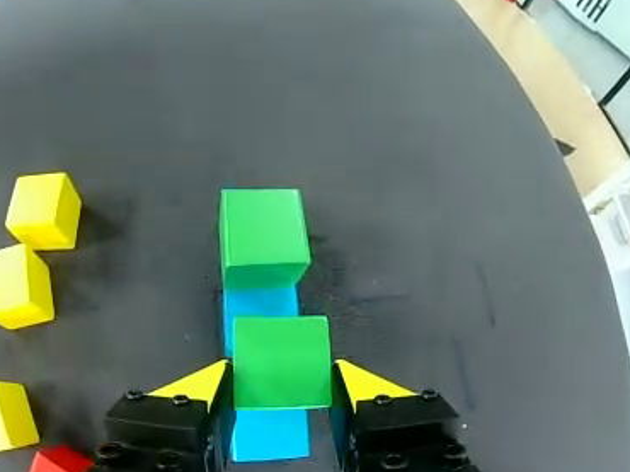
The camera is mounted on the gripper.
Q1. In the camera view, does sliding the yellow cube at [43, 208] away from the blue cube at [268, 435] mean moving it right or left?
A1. left

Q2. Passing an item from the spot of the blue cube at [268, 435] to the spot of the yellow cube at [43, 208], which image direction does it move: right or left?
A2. left

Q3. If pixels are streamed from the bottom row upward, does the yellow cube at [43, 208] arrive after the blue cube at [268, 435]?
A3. yes

